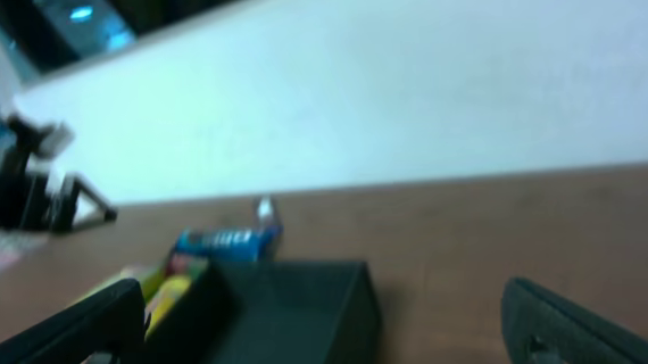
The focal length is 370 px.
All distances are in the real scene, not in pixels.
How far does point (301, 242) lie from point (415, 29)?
36.5 cm

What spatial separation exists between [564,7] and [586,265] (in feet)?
1.06

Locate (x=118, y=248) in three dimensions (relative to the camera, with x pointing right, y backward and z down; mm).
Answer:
(-408, -723, 132)

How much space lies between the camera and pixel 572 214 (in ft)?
1.52

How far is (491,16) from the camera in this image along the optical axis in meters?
0.50

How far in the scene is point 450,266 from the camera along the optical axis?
43.9 centimetres

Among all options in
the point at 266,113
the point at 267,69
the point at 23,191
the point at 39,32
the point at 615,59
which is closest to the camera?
the point at 23,191

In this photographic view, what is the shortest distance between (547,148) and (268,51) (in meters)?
0.48

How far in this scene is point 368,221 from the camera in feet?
1.88

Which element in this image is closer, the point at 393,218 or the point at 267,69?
the point at 393,218

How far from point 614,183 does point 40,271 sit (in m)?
1.00

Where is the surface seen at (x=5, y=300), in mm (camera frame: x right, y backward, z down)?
(-575, -653, 214)

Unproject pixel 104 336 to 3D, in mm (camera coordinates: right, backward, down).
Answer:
(-49, -82, 34)

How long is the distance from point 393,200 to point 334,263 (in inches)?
10.47

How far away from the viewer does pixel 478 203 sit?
53.9 centimetres

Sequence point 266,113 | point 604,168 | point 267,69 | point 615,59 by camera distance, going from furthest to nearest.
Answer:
point 266,113
point 267,69
point 604,168
point 615,59

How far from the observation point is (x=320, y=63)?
62.5cm

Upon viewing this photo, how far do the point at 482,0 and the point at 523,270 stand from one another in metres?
0.35

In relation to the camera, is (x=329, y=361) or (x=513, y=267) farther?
(x=513, y=267)

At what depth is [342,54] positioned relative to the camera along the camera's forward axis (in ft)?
1.98

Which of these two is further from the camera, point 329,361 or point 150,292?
point 150,292

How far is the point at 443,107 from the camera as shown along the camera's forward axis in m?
0.58

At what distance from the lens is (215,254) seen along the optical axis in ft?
1.93
